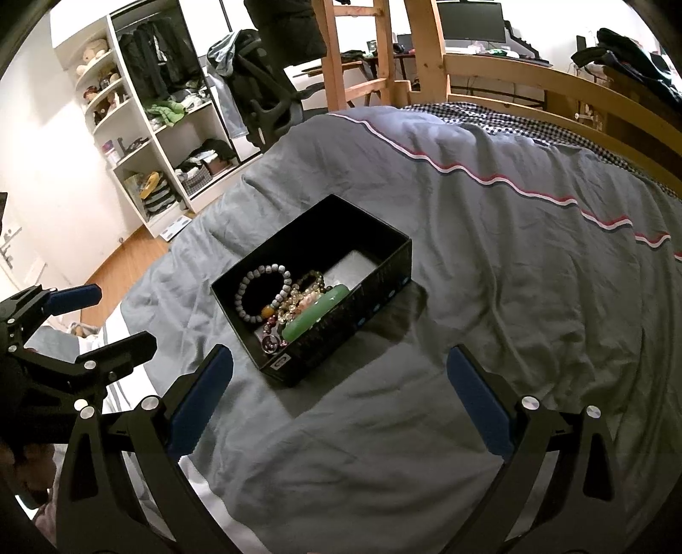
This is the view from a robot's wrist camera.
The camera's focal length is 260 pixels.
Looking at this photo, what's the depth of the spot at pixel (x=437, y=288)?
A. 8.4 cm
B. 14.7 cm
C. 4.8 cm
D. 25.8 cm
D. 25.8 cm
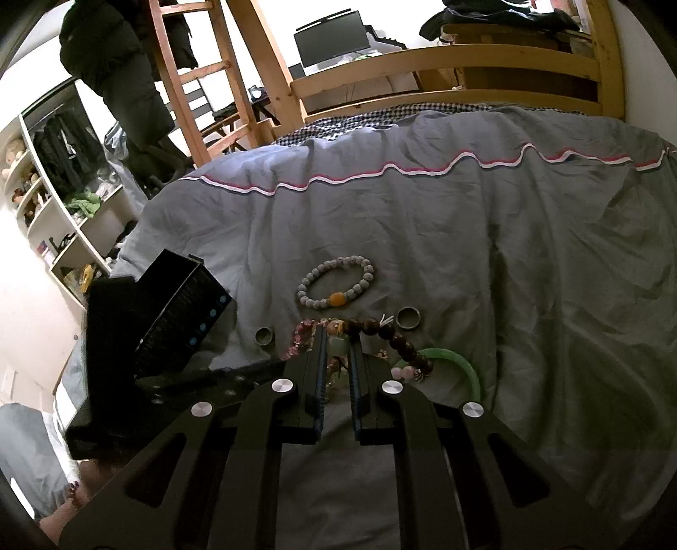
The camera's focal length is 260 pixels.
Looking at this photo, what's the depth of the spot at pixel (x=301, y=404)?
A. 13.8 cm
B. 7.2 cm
B. 7.2 cm
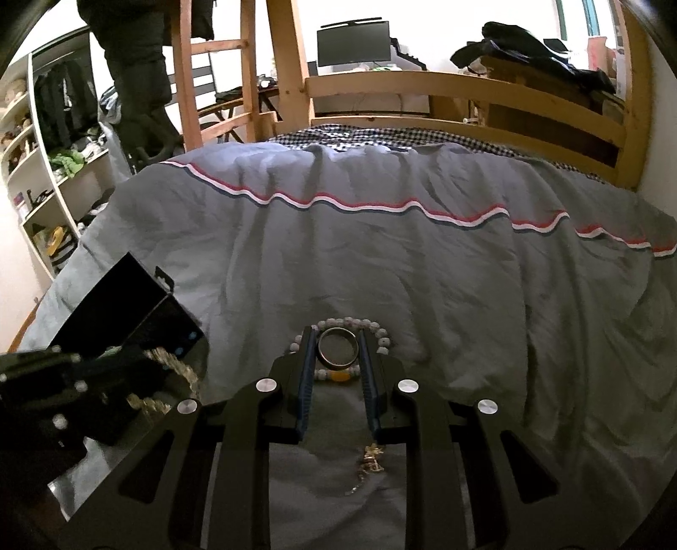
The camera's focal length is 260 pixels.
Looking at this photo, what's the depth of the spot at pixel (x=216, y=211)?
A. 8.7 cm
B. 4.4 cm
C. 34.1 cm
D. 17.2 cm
C. 34.1 cm
